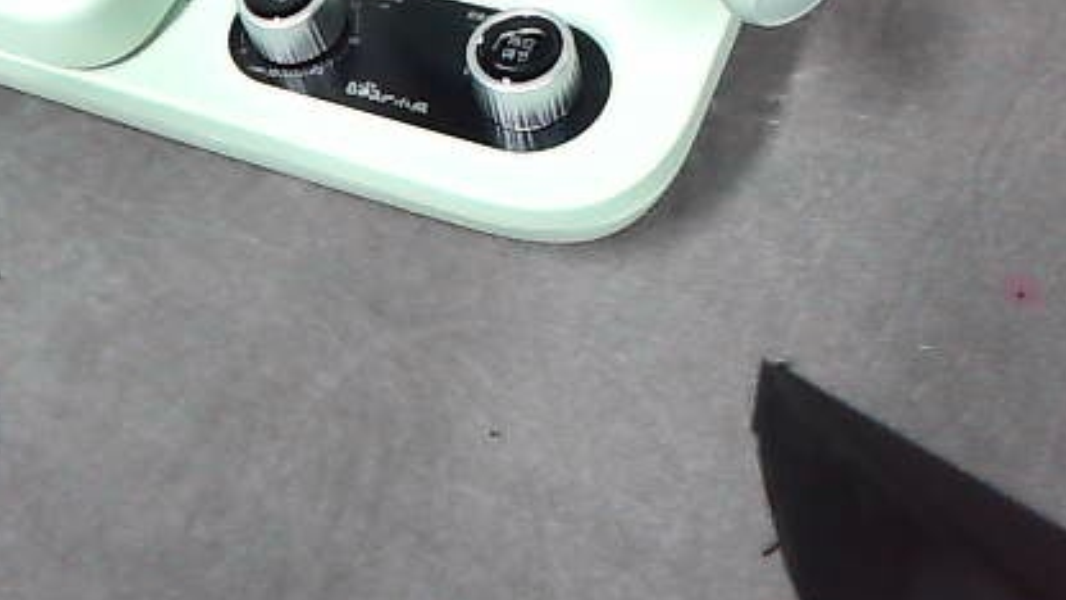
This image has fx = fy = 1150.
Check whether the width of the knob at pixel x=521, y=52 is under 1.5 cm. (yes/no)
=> No.
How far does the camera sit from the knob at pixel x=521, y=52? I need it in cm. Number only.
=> 35.1
